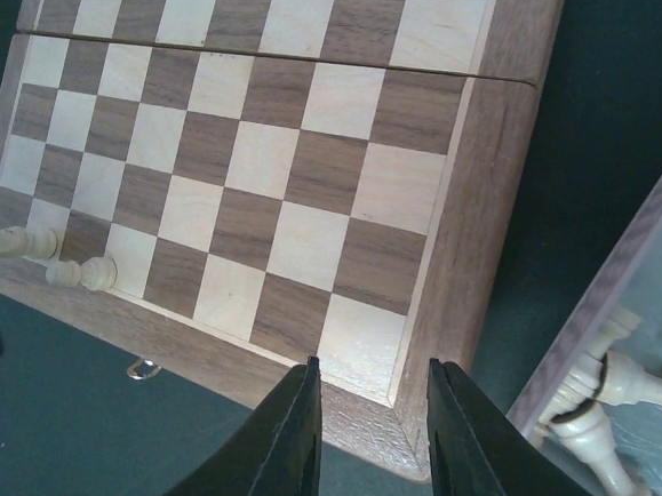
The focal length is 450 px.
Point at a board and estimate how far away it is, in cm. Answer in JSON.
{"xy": [476, 16], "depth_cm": 15.9}
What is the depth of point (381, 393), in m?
0.160
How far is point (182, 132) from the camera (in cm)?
20.4
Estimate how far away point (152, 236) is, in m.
0.205
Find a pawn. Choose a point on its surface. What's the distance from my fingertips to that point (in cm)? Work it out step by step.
Where the fingertips would meet: at (374, 387), depth ≈ 9.6 cm
Pawn: at (95, 273), depth ≈ 21.0 cm
Ahead = object depth − fingertip depth = 21.0 − 9.6 = 11.4 cm
Right of the fingertips ≈ -12.8 cm
Down from the fingertips ≈ -1.4 cm
Total distance = √(ahead² + right² + down²) = √(11.4² + (-12.8)² + (-1.4)²) = 17.2 cm
